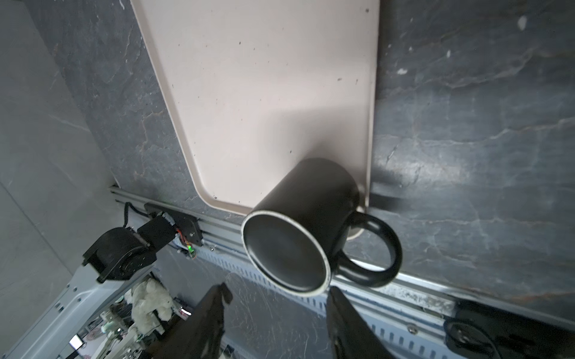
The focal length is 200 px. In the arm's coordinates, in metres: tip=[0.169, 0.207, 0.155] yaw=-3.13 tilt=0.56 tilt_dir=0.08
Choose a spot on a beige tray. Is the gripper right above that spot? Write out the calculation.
Beige tray: pixel (264, 69)
Going straight down, the gripper lands at: (335, 190)
Error right in the image ≈ -0.095 m
Error up in the image ≈ 0.082 m
Image right, in the arm's axes = (cos(yaw), sin(yaw)) = (cos(-3.13), sin(-3.13)) = (-1.000, -0.012)
Image up, in the arm's axes = (-sin(yaw), cos(yaw)) = (0.012, -1.000)
Move = error right · image right + error up · image up = -0.095 · (-1.000, -0.012) + 0.082 · (0.012, -1.000) = (0.096, -0.081) m
New position = tip + move = (0.169, 0.207) + (0.096, -0.081) = (0.265, 0.126) m
Distance to move = √(0.096² + (-0.081)²) = 0.126 m
Lined up (within 0.02 m)? 0.126 ≥ 0.02, so no
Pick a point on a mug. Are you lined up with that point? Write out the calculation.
Mug: pixel (296, 227)
Going straight down, the gripper lands at: (335, 190)
Error right in the image ≈ -0.011 m
Error up in the image ≈ -0.005 m
Image right, in the arm's axes = (cos(yaw), sin(yaw)) = (cos(-3.13), sin(-3.13)) = (-1.000, -0.012)
Image up, in the arm's axes = (-sin(yaw), cos(yaw)) = (0.012, -1.000)
Move = error right · image right + error up · image up = -0.011 · (-1.000, -0.012) + (-0.005) · (0.012, -1.000) = (0.011, 0.005) m
New position = tip + move = (0.169, 0.207) + (0.011, 0.005) = (0.180, 0.212) m
Distance to move = √(0.011² + 0.005²) = 0.012 m
Lined up (within 0.02 m)? 0.012 < 0.02, so yes
